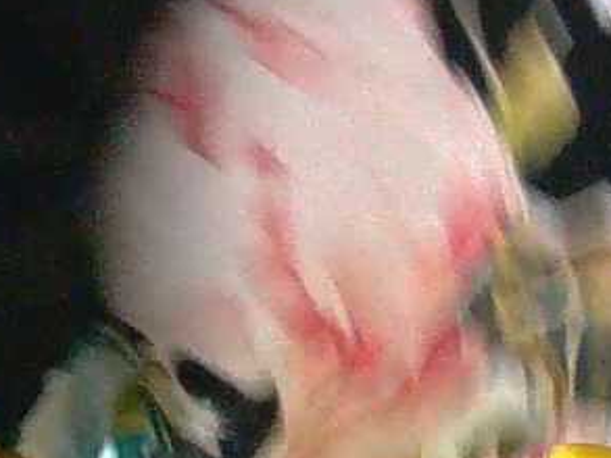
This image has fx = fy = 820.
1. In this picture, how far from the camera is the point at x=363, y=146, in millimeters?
103
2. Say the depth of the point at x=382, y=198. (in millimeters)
105
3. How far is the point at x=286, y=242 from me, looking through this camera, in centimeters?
10.1
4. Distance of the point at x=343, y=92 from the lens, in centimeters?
10.2
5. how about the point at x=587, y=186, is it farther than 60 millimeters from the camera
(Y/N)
Y.
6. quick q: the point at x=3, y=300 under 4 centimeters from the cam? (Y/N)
N.
